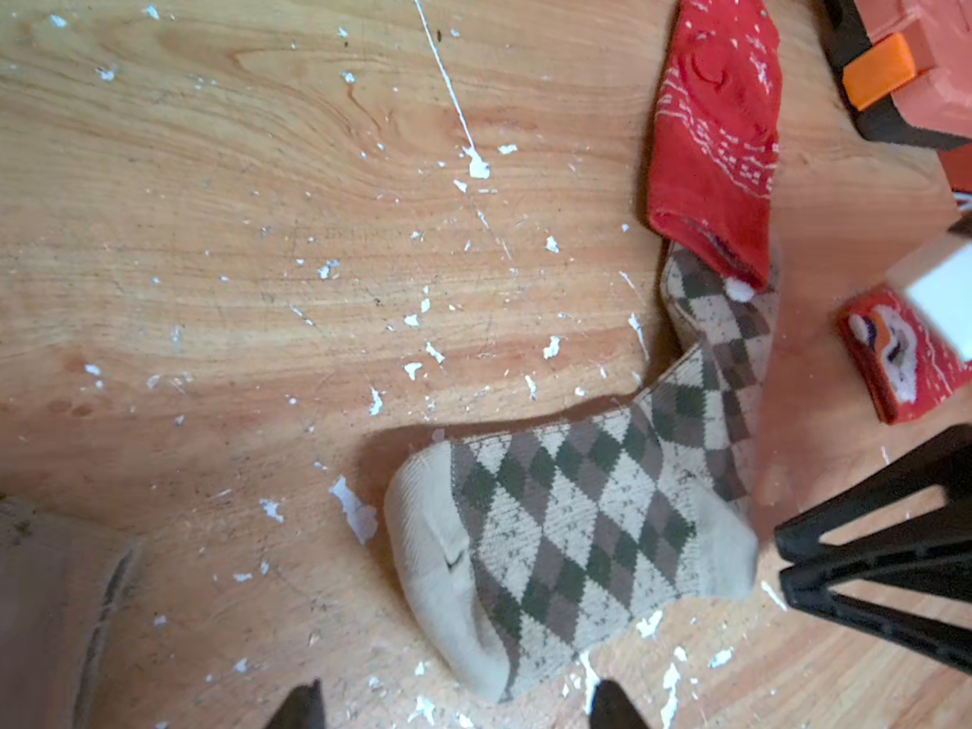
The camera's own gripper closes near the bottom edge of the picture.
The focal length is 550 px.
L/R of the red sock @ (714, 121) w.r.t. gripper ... right
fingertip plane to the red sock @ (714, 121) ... 0.267 metres
